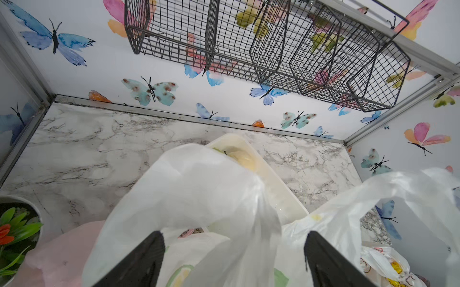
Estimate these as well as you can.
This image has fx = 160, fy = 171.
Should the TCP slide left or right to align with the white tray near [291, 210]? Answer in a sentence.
Aligning the TCP with the white tray near [291, 210] requires a shift to the right.
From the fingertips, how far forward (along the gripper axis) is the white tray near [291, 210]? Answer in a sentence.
In the gripper's forward direction, the gap from the tips to the white tray near [291, 210] measures 286 mm.
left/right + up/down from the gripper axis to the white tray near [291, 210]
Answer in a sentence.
To line the gripper up with the white tray near [291, 210] in its own frame, it should move 177 mm right and 291 mm down.
